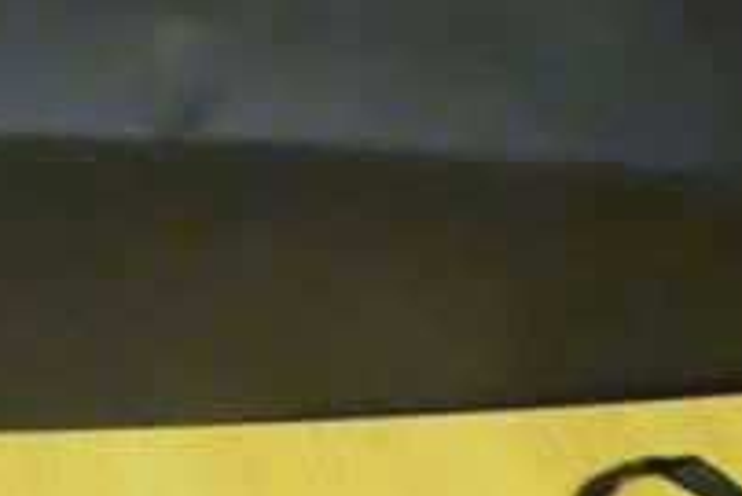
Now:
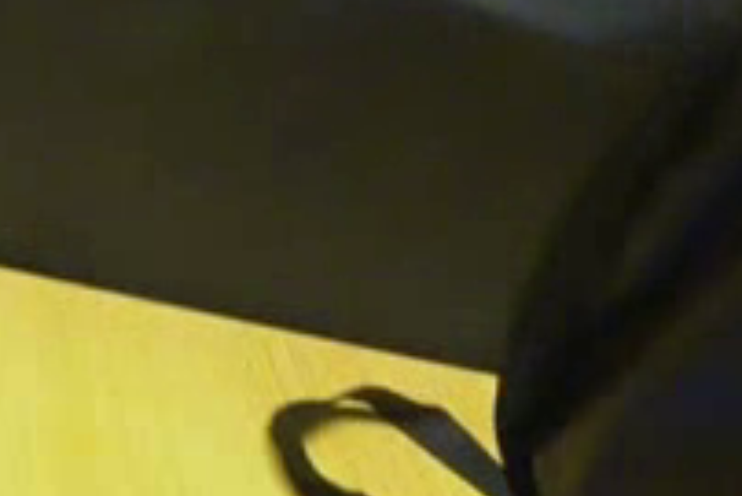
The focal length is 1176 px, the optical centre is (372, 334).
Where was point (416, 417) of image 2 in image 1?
[679, 467]
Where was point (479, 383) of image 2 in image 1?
[728, 426]
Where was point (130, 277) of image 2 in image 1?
[441, 402]
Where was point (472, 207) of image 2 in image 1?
[699, 302]
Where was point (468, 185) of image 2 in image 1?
[693, 287]
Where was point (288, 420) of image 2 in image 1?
out of view
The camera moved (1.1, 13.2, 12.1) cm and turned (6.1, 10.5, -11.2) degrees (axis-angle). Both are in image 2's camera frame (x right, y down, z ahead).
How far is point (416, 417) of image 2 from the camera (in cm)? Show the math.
Match in image 1: (679, 467)
Lens distortion: too large to triangulate
Depth ≈ 50.0 cm
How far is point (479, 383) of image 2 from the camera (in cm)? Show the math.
Match in image 1: (728, 426)
Lens distortion: too large to triangulate
Depth ≈ 55.2 cm
